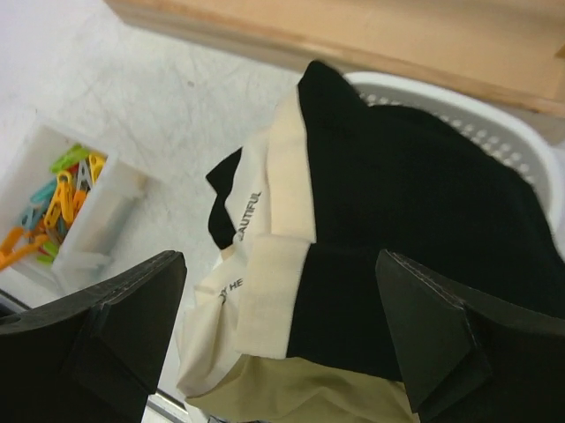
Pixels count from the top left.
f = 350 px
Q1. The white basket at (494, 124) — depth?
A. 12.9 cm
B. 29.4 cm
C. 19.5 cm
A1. B.

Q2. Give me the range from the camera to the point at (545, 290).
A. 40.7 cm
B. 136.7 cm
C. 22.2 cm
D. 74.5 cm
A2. C.

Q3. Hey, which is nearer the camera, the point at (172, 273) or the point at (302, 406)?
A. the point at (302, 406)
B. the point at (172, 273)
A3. B.

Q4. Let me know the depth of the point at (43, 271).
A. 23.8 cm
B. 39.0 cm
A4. B.

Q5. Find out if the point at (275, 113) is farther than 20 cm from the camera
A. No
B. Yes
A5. B.

